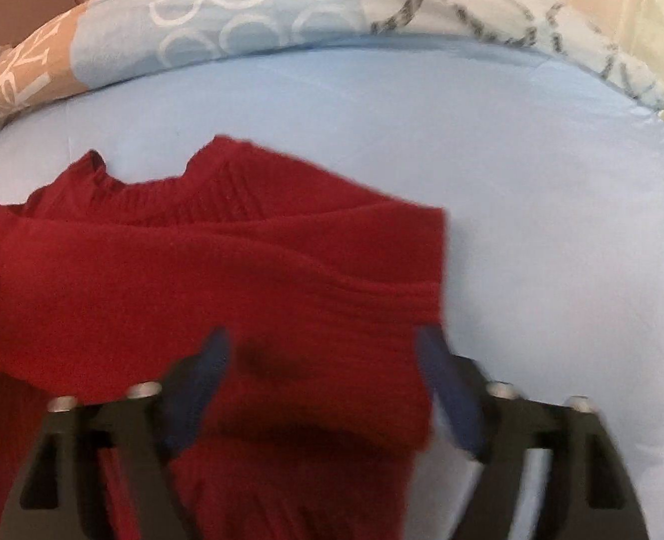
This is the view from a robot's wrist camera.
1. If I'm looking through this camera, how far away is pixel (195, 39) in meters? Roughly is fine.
approximately 0.31 m
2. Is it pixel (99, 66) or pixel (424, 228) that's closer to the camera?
pixel (424, 228)
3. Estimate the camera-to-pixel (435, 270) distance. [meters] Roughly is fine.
approximately 0.15 m
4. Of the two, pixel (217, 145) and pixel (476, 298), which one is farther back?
pixel (217, 145)
